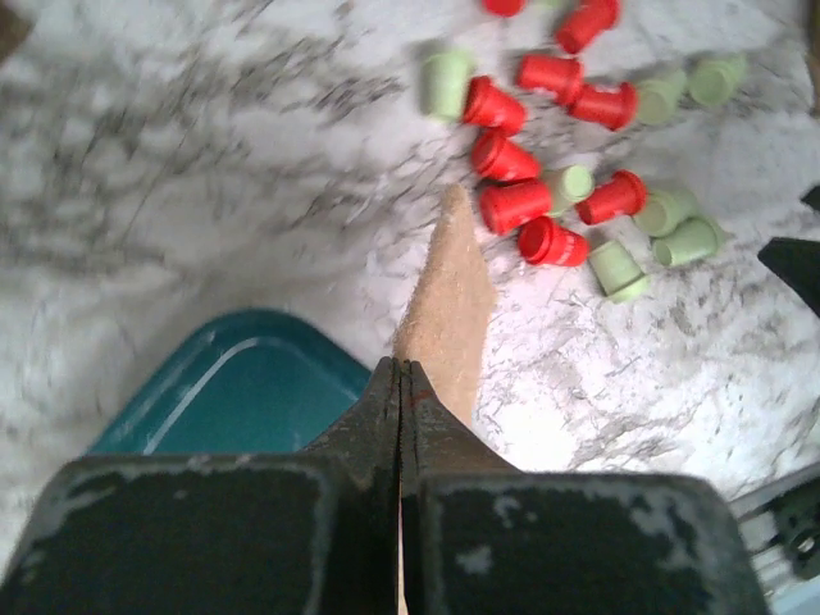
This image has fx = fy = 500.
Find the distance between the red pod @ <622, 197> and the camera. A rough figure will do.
37 cm
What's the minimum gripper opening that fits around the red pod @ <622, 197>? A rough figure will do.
3 cm
